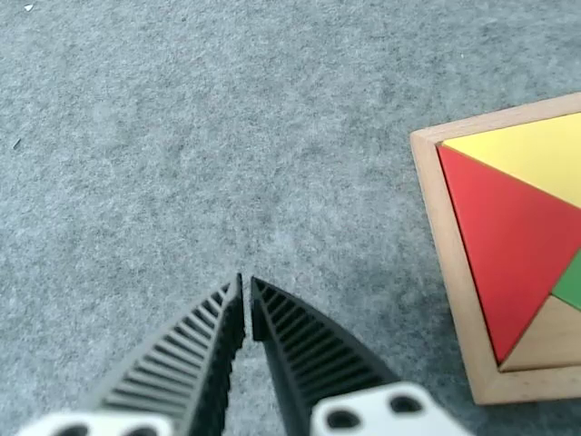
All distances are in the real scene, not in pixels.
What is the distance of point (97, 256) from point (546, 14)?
263mm

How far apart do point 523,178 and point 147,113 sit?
0.217m

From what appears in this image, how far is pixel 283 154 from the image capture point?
21.6cm

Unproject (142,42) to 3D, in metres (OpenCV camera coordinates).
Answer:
(-0.106, -0.129, 0.296)

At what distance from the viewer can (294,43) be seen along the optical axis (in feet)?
0.806

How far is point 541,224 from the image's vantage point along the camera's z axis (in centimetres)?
15.4

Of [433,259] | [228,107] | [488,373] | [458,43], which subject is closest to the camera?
[488,373]

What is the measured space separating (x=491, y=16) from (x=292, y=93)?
107mm

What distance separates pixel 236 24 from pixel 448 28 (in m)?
0.134

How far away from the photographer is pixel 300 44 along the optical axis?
0.243 m

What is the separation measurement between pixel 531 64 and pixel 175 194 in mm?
189

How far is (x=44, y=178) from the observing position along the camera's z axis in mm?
274

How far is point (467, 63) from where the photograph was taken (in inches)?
7.90

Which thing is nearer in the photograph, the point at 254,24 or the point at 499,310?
the point at 499,310

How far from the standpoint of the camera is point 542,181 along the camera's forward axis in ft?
0.536

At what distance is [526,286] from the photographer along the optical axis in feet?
0.486

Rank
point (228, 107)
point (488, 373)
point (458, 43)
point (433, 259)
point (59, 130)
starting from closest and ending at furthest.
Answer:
point (488, 373) → point (433, 259) → point (458, 43) → point (228, 107) → point (59, 130)

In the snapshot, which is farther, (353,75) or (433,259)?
(353,75)

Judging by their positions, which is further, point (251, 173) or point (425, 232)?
point (251, 173)

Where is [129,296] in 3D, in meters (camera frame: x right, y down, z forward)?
(-0.083, 0.039, 0.214)

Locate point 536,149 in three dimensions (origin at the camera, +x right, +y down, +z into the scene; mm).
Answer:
(102, -29, 169)

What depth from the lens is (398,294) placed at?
6.66 inches

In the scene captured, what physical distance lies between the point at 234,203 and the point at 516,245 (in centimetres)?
13.0
